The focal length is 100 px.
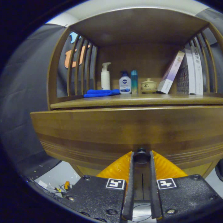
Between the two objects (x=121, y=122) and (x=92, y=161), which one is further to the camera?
(x=92, y=161)

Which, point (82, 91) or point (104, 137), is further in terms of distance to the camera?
point (82, 91)

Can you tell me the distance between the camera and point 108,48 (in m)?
0.511

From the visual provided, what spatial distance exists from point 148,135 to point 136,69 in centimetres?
47.8

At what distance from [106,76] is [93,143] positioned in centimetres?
40.5

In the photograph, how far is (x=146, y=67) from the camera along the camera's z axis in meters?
0.474

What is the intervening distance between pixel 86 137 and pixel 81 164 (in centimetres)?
9.6

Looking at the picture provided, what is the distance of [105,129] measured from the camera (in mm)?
160

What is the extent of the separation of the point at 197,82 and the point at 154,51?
1.087ft

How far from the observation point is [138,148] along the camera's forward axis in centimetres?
15.1

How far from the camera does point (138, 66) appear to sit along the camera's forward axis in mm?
488

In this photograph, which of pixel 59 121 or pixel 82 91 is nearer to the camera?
pixel 59 121

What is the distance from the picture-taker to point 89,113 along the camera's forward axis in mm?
160

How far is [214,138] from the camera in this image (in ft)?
0.335

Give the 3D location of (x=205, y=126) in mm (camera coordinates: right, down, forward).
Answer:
(150, 30, 107)

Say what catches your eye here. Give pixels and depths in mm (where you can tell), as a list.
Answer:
- dark knob [141, 155]: 127 mm
- countertop [143, 99]

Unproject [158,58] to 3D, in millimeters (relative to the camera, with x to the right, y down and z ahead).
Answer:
(232, -351, 438)

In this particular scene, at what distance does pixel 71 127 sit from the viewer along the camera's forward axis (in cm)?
18.3
